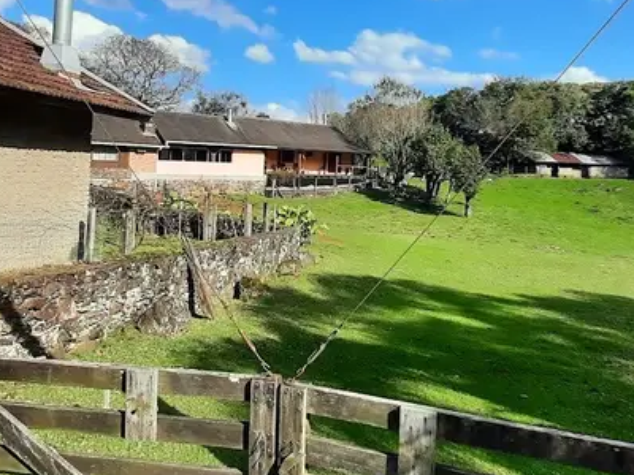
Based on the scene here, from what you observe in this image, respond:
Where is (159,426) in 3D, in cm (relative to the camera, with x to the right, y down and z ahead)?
(-72, 85, 289)

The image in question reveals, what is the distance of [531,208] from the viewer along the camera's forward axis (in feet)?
114

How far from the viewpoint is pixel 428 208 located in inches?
1309

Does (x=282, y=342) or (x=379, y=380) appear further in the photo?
(x=282, y=342)

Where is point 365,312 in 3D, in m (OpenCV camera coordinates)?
(0.88, 1.29, 11.11)

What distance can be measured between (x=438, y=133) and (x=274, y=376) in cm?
3067

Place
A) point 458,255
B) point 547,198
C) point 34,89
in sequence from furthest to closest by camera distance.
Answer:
point 547,198 > point 458,255 > point 34,89

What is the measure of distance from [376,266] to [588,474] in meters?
10.8

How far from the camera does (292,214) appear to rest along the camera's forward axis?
17.3 m

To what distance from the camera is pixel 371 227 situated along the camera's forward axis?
2558 cm

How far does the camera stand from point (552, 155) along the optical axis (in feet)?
171

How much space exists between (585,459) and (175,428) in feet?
5.64

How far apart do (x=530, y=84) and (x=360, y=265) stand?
41862 millimetres

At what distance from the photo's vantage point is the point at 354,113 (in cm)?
5309

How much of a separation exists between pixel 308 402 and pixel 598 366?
24.8ft

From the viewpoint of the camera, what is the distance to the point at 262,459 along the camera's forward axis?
271 centimetres

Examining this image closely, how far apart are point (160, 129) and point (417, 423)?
118 ft

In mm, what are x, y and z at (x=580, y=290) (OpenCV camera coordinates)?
(6939, 1299, 15989)

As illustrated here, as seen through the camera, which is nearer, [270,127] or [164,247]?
[164,247]

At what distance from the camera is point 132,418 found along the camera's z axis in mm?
2929

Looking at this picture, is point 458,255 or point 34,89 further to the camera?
point 458,255

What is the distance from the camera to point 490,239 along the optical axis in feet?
85.4

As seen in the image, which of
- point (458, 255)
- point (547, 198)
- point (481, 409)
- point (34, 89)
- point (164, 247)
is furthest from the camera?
point (547, 198)
